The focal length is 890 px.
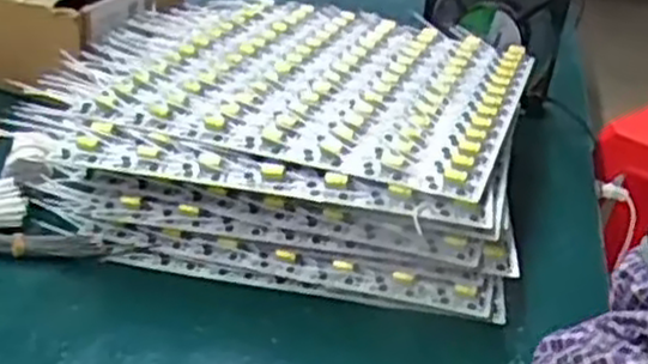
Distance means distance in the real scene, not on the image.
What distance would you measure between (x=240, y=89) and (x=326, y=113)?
6.5cm

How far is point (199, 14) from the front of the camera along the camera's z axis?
2.346 ft

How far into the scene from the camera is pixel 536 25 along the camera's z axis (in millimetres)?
762

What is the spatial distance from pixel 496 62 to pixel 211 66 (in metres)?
0.223

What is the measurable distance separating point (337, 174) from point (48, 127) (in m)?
0.192

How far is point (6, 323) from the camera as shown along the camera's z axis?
17.77 inches

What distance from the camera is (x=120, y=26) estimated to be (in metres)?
0.689

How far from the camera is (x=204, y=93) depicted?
55.4cm

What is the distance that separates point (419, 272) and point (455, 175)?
0.059 metres

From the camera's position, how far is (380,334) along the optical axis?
1.563ft

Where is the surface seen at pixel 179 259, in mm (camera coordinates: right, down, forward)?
(-85, 46, 516)

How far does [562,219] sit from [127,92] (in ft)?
1.283

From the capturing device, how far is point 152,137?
0.504 metres

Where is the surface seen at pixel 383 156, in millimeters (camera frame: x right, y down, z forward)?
(33, -13, 489)

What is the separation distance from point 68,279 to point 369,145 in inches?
7.41

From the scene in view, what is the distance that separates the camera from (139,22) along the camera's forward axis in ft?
2.308

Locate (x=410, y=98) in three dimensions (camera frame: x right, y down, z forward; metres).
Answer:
(0.055, -0.052, 0.577)

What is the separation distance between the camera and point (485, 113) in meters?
0.569

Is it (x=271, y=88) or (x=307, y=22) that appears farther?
(x=307, y=22)
